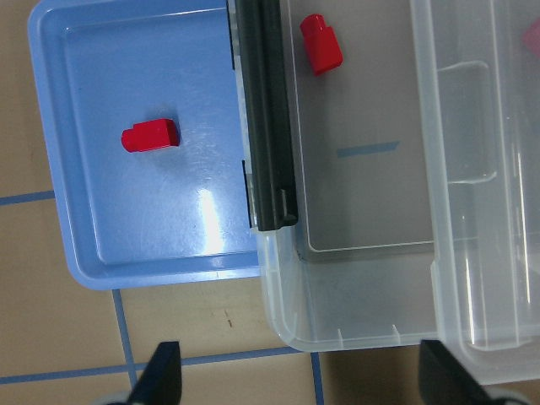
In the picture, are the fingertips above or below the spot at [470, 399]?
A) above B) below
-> A
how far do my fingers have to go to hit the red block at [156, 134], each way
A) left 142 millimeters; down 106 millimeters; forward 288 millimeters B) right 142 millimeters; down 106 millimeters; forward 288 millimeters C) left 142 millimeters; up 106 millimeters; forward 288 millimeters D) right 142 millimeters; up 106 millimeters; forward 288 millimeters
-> C
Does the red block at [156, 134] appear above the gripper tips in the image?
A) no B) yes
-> B
